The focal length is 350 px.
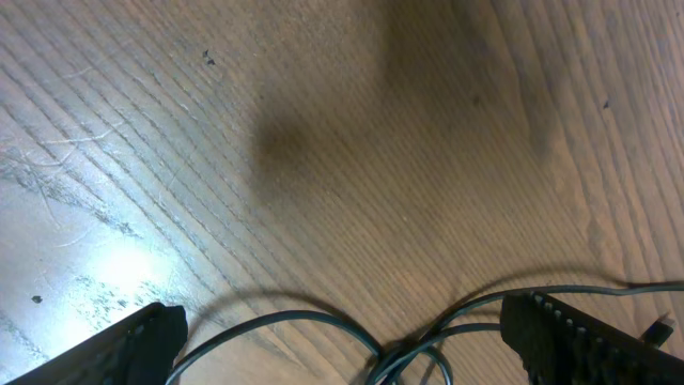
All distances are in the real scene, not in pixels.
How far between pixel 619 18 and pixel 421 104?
0.414ft

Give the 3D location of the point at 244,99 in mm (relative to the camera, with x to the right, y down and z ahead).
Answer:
(-45, -42, 155)

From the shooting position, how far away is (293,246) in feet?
0.58

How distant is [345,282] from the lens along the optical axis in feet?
0.62

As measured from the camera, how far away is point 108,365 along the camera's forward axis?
0.07 metres

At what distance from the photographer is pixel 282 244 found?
0.17m

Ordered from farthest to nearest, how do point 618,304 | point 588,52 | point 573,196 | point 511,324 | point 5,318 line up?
point 618,304, point 573,196, point 588,52, point 5,318, point 511,324

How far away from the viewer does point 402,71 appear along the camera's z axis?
16.9 cm

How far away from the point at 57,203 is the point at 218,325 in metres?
0.09

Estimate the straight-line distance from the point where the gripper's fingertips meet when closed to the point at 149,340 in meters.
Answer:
0.05

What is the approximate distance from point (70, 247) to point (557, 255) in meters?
0.27

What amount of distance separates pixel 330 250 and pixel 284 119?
0.232 ft

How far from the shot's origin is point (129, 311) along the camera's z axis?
0.539 feet

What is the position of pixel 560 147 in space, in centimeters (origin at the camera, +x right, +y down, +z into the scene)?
(12.6, -2.7, 20.1)

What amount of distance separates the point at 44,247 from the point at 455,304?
0.694 feet

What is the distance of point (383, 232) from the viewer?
0.19 metres

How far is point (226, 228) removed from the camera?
166mm

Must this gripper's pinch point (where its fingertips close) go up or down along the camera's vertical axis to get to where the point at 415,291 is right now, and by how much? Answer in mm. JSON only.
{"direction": "down", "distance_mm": 23}

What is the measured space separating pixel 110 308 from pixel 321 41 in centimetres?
15.9

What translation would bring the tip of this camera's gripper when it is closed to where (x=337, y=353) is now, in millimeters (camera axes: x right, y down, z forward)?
(-4, 57, 103)

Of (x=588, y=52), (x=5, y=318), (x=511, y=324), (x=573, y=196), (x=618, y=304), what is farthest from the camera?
(x=618, y=304)

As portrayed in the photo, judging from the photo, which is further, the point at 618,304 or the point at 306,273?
the point at 618,304

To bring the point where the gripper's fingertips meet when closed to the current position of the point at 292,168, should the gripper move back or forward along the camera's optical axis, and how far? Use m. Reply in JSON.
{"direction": "forward", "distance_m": 0.072}

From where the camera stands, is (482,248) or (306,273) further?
(482,248)

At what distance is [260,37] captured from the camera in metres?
0.15

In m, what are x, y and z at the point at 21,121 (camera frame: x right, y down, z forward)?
(-0.129, -0.029, 0.137)
